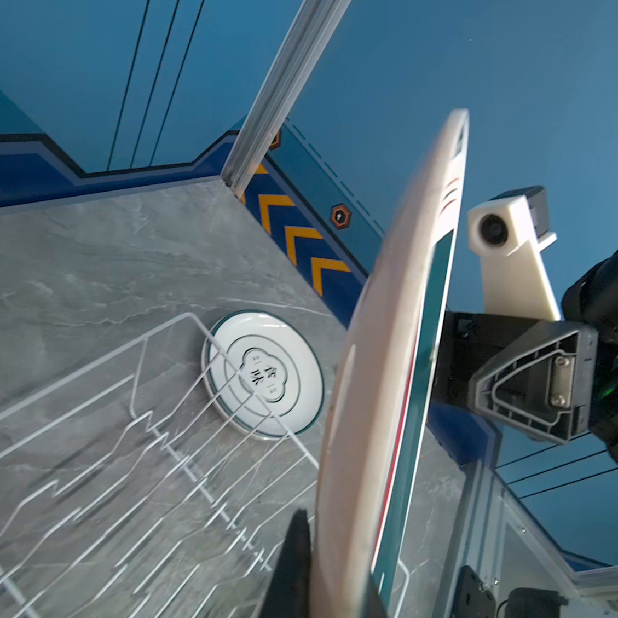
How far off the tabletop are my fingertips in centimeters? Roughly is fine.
33 cm
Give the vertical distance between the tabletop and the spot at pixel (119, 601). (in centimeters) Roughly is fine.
0 cm
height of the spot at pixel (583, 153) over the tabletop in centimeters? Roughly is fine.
42 cm
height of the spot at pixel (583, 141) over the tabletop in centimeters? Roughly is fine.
43 cm
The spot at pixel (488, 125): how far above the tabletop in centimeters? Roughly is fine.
36 cm
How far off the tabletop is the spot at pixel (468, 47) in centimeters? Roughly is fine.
40 cm
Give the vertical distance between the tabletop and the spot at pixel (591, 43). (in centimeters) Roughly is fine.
49 cm
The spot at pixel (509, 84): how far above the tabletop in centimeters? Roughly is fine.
41 cm
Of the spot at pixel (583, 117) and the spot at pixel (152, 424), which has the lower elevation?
the spot at pixel (152, 424)
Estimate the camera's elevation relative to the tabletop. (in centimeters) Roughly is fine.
41 cm
